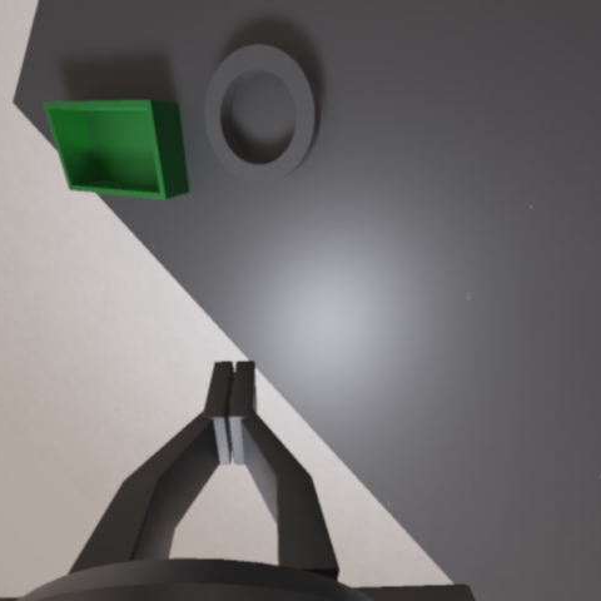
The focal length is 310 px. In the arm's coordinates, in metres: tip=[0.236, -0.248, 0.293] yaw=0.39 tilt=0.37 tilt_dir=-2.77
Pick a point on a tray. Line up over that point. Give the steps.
Tray: at (120, 147)
Where the gripper would land: (339, 225)
Offset right in the picture ≈ -0.267 m
Offset up in the picture ≈ 0.074 m
Picture right, in the arm's axes = (cos(yaw), sin(yaw)) = (cos(0.39), sin(0.39)) = (0.925, 0.380)
Picture up, in the arm's axes = (-sin(yaw), cos(yaw)) = (-0.380, 0.925)
Move = offset right · picture right + offset up · picture up = -0.267 · (0.925, 0.380) + 0.074 · (-0.380, 0.925) = (-0.275, -0.033) m
Target = tip + move = (0.236, -0.248) + (-0.275, -0.033) = (-0.039, -0.281) m
Distance to move = √((-0.275)² + (-0.033)²) = 0.277 m
Lined up before moving (within 0.02 m)? 0.277 ≥ 0.02, so no
